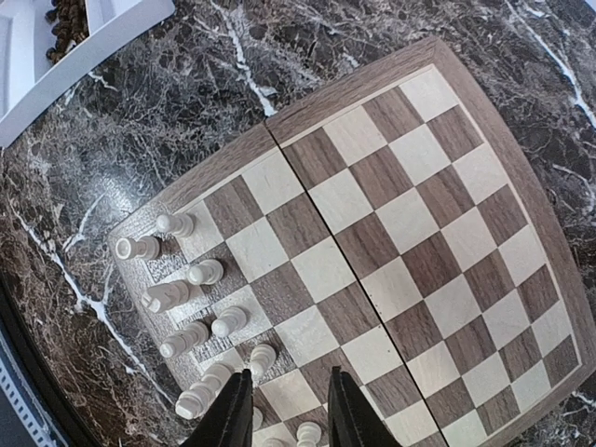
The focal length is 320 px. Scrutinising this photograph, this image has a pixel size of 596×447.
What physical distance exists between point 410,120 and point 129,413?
323 millimetres

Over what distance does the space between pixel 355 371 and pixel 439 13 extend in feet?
0.93

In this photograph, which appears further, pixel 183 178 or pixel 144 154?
pixel 144 154

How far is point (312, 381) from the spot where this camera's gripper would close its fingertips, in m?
0.10

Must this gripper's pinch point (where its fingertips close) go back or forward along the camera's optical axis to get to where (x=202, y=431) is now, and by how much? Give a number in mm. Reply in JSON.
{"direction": "back", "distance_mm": 33}

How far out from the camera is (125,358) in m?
0.23

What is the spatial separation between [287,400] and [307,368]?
2.8 centimetres

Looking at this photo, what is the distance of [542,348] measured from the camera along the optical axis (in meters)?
0.16

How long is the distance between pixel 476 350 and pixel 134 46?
14.78 inches

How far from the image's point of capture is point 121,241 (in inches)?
6.90

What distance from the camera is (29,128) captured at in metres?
0.26

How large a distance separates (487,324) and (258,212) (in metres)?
0.16

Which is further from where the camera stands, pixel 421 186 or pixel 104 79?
pixel 104 79

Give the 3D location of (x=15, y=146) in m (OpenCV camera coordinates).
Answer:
(-0.316, -0.090, 0.267)

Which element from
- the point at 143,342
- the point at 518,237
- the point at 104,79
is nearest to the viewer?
the point at 518,237

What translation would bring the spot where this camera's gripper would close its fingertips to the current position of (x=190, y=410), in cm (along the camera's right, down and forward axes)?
(-5.1, 4.3, 4.5)

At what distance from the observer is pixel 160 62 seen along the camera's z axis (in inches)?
9.53

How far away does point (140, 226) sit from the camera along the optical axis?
0.677 feet

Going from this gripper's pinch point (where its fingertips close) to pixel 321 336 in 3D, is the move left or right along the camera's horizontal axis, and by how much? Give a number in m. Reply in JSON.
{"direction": "right", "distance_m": 0.019}

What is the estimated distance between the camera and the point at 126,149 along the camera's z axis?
0.24m

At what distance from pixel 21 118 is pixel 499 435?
519 mm

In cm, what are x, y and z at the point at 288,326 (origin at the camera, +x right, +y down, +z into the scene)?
(-0.1, 6.2, 18.7)

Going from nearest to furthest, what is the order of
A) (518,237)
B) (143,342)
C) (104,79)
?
1. (518,237)
2. (143,342)
3. (104,79)

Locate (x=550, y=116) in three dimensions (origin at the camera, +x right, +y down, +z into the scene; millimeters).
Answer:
(216, -89, 192)

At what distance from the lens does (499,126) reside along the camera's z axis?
17.6 cm

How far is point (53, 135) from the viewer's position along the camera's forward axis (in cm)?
25.6

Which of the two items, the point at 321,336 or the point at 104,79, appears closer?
the point at 321,336
